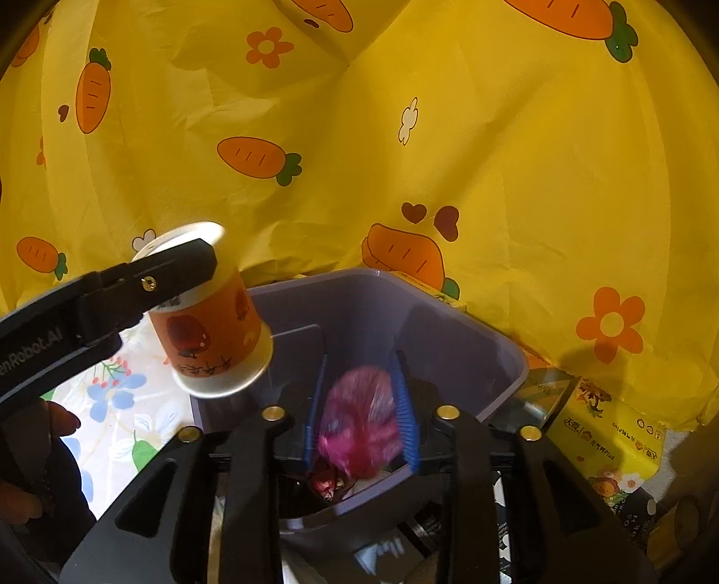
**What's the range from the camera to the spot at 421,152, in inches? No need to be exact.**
The spot at 421,152 sits about 13 inches away.

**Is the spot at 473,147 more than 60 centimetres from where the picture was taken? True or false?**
false

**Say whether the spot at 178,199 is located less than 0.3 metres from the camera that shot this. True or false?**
false

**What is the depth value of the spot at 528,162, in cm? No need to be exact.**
23 centimetres from the camera.

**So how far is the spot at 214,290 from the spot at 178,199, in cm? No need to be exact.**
Around 44 centimetres, point to point.

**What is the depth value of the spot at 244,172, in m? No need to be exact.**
About 0.46 metres.

